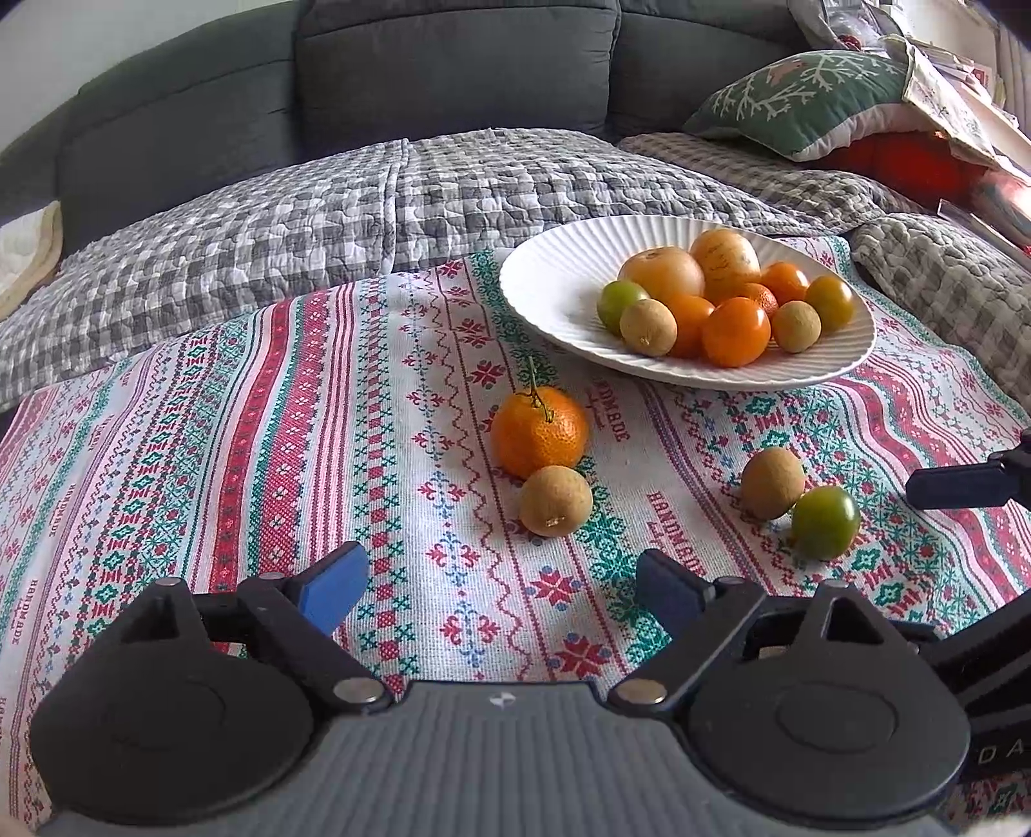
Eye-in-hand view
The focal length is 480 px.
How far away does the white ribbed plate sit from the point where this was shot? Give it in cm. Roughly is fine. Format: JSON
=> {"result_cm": 27}
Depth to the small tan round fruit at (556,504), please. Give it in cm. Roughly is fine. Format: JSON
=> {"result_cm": 16}
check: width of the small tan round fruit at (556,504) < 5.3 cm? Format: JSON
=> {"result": true}
